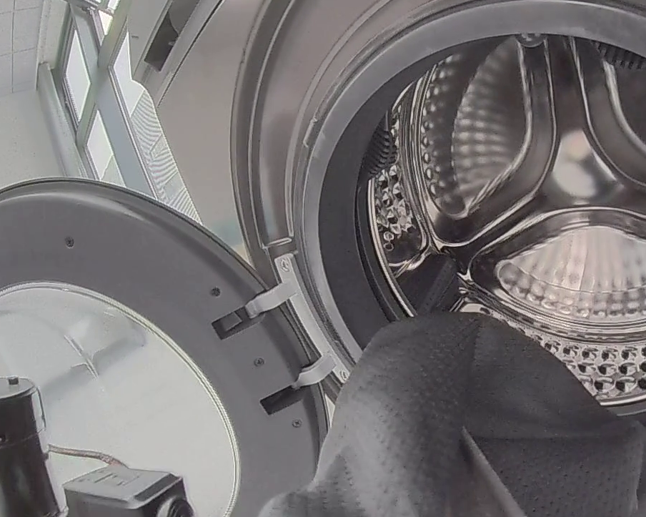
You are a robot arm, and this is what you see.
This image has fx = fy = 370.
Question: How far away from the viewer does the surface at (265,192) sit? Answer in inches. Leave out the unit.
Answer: 11.5

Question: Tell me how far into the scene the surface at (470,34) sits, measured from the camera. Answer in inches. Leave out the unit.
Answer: 5.1

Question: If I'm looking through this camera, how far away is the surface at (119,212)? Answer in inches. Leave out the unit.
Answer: 11.2

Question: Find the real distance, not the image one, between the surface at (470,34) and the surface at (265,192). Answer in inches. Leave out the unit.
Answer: 7.8

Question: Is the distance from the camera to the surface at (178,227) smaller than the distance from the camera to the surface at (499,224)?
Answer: Yes

